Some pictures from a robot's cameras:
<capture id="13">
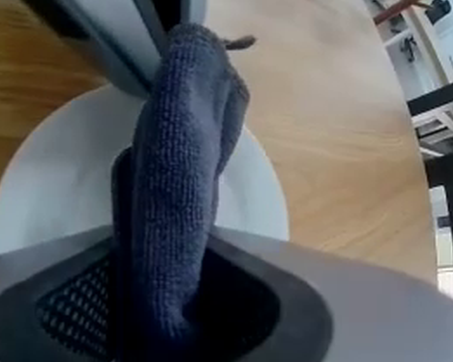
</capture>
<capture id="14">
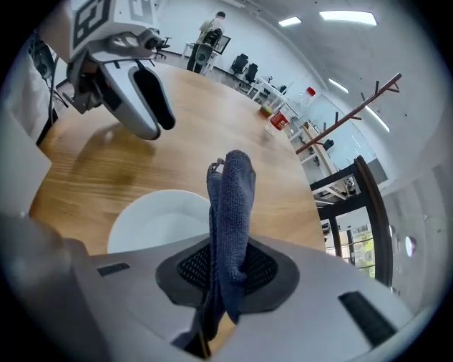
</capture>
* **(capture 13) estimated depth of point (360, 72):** 32.7 cm
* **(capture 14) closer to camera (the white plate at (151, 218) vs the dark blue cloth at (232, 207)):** the dark blue cloth
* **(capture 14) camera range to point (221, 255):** 6.6 cm
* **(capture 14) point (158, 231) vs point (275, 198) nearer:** point (158, 231)
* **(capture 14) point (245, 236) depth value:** 7.2 cm
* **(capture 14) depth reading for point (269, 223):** 19.8 cm
